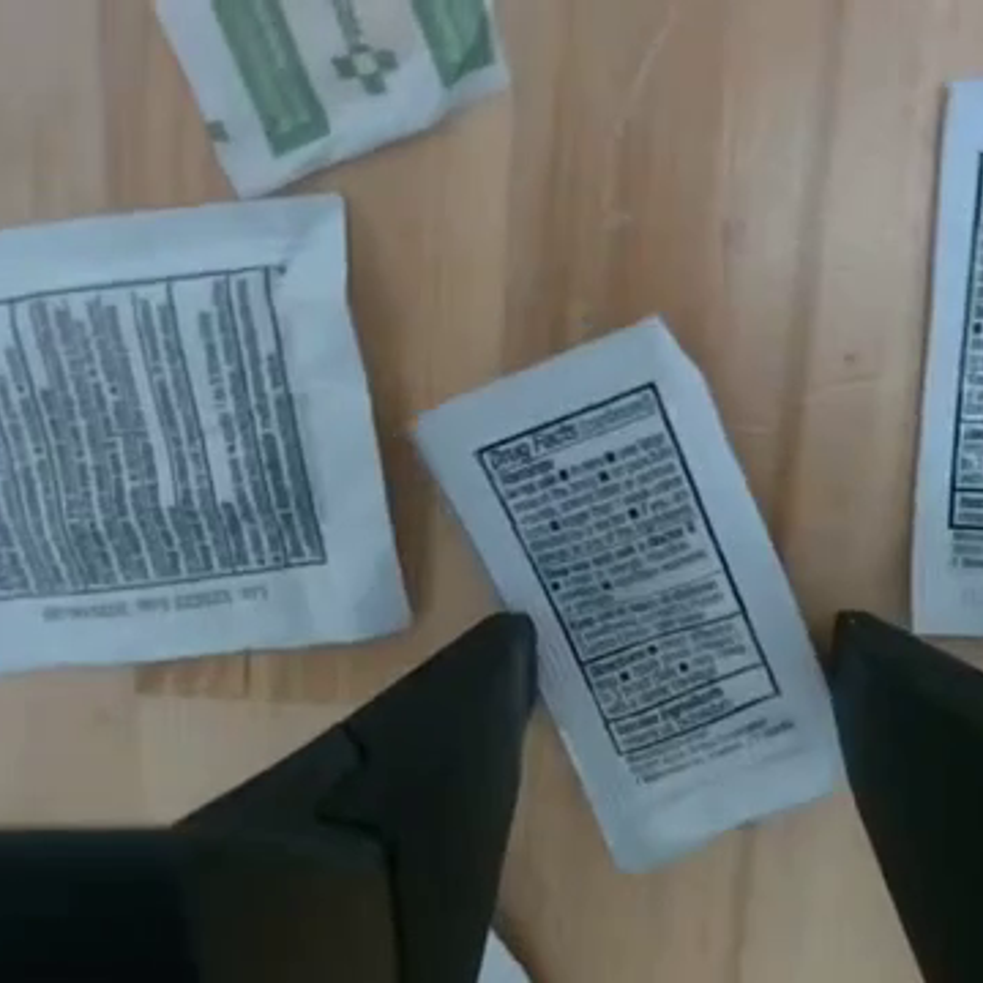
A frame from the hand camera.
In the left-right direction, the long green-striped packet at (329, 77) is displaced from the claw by 3.7 cm left.
